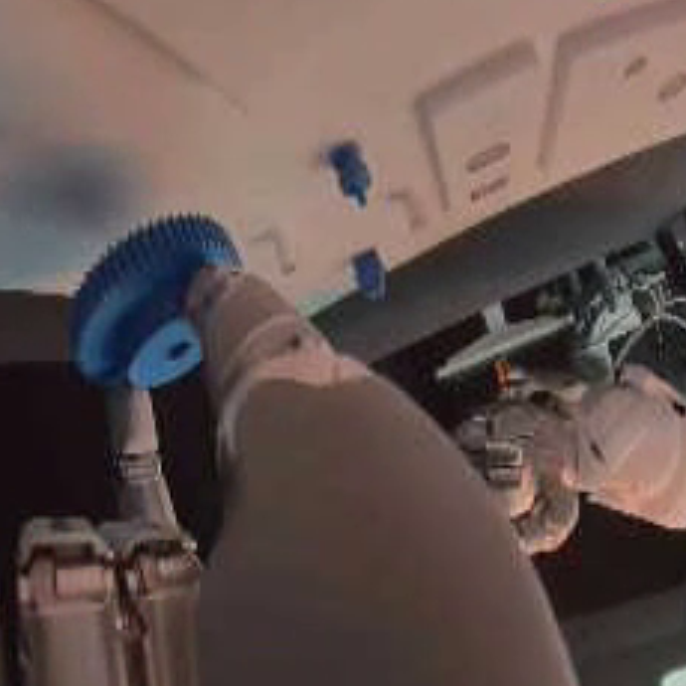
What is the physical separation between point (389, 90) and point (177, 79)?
81mm

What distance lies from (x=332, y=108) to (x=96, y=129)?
8.4 cm

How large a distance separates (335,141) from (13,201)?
0.409ft

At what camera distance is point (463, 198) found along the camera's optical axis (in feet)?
0.819

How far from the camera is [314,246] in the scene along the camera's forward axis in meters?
0.250

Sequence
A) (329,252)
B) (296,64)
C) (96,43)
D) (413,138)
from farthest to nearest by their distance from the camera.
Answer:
(329,252) → (413,138) → (296,64) → (96,43)

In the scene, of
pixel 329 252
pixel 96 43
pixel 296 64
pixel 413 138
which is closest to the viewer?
pixel 96 43

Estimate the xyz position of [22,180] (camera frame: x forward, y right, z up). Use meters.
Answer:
(0.101, -0.097, 0.050)

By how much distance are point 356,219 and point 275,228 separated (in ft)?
0.170

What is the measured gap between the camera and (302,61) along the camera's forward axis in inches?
4.80

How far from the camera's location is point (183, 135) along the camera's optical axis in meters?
0.128

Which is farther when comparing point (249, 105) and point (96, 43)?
point (249, 105)

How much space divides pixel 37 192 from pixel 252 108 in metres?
0.077

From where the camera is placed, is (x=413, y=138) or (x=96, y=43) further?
(x=413, y=138)

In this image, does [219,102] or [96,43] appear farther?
[219,102]

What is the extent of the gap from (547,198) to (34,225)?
13.41 inches

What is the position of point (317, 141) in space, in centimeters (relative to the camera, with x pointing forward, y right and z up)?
(16.5, -0.8, 6.7)

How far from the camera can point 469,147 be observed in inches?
7.69

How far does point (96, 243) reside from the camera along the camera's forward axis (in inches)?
5.89

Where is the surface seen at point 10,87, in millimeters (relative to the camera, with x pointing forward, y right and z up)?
(76, -78, 60)

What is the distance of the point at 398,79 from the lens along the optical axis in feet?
0.488

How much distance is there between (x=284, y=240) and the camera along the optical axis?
8.91 inches

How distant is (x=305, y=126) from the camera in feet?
0.505
